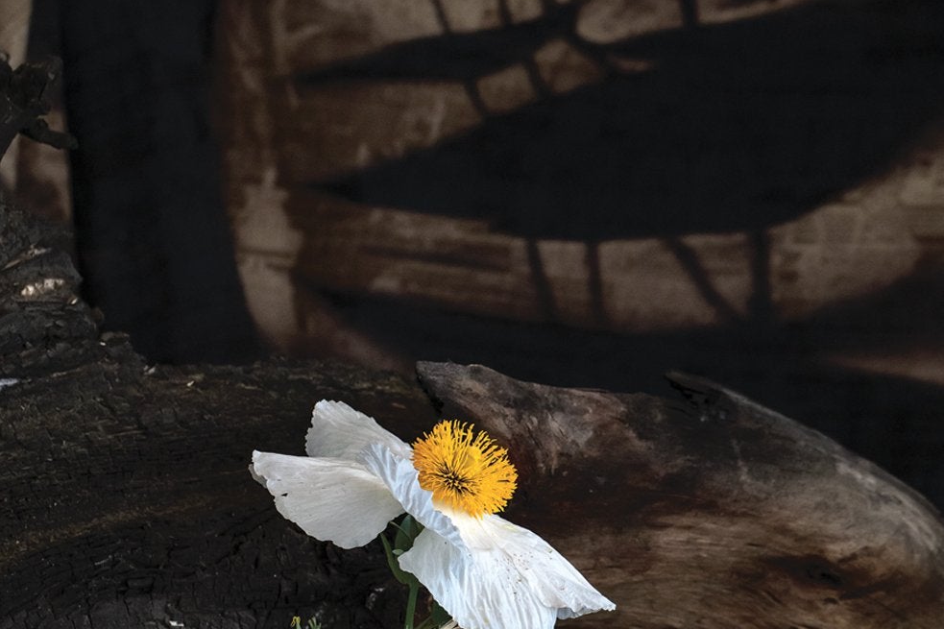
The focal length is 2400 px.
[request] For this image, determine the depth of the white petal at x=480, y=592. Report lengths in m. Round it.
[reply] 0.80 m.
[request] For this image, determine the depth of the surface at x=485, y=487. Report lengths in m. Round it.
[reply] 0.82 m.
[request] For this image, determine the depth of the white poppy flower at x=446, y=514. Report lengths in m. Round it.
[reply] 0.80 m.
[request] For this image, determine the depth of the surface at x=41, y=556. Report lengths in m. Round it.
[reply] 0.91 m.
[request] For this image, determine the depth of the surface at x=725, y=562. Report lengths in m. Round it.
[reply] 1.00 m.
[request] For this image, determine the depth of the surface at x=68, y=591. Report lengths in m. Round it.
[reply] 0.92 m.
